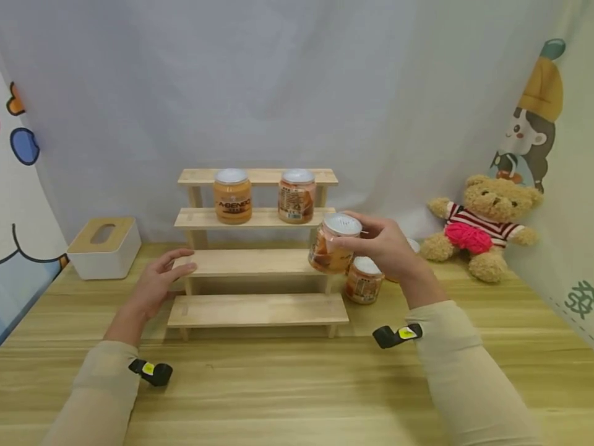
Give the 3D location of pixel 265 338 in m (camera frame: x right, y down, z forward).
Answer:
(-0.055, 0.224, 0.548)

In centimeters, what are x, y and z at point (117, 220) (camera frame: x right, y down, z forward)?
(-40.2, -0.6, 67.6)

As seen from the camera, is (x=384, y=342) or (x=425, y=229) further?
(x=425, y=229)

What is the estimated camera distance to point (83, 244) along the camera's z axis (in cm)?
60.5

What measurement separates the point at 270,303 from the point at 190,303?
0.14 meters

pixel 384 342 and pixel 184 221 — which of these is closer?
pixel 384 342

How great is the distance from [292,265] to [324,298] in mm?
95

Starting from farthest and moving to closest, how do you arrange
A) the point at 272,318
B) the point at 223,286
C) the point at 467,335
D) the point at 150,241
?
the point at 150,241 > the point at 223,286 > the point at 272,318 > the point at 467,335

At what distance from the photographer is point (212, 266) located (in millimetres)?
533

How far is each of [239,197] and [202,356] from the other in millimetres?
296

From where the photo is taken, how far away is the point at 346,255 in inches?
18.75

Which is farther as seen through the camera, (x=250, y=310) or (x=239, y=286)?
(x=239, y=286)

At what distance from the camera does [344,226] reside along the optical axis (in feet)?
1.57

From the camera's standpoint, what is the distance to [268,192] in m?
0.76

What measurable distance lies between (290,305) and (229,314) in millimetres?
106

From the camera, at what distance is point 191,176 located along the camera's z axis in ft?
1.92

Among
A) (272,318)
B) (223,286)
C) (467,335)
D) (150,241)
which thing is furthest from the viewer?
(150,241)

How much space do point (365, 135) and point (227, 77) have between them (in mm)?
326

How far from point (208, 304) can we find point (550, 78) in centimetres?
81.2

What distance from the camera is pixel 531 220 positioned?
0.72 meters

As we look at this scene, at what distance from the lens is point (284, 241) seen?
781 mm

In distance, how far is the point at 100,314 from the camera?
1.842 ft

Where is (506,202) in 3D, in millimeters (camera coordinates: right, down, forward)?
(443, -49, 710)
